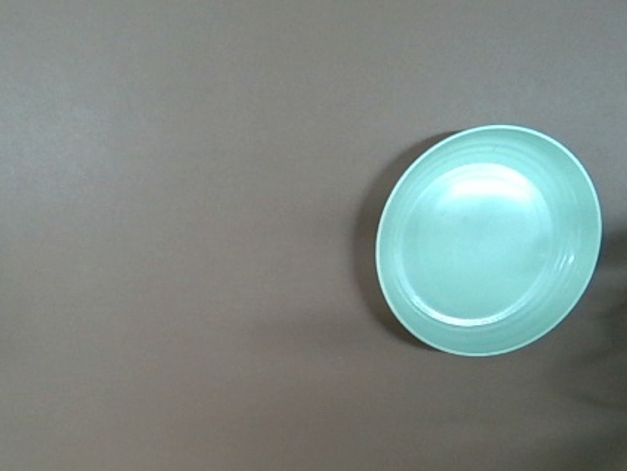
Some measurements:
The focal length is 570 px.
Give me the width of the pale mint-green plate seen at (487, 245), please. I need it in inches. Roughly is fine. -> In reality, the pale mint-green plate seen at (487, 245) is 8 inches wide.
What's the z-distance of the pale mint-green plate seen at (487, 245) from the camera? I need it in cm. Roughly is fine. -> The range from the camera to the pale mint-green plate seen at (487, 245) is 51 centimeters.
